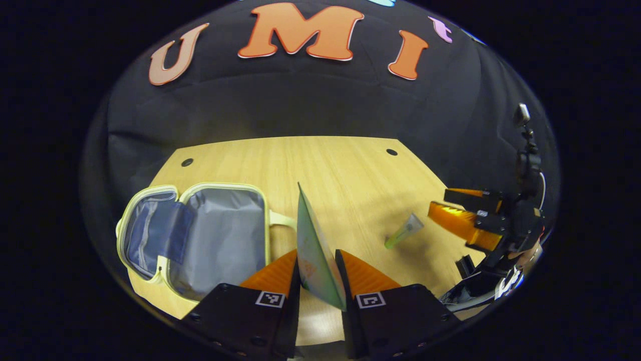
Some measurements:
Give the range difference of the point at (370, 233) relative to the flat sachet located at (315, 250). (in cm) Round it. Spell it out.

Twenty-six centimetres.

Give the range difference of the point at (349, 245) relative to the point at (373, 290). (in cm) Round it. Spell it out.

Twenty-six centimetres.

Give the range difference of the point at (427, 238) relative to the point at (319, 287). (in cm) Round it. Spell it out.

Twenty-six centimetres.

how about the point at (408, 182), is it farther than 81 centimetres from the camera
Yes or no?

No.

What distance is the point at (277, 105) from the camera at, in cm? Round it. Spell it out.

Fifty-two centimetres.

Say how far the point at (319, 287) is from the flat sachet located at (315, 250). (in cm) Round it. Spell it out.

Three centimetres.

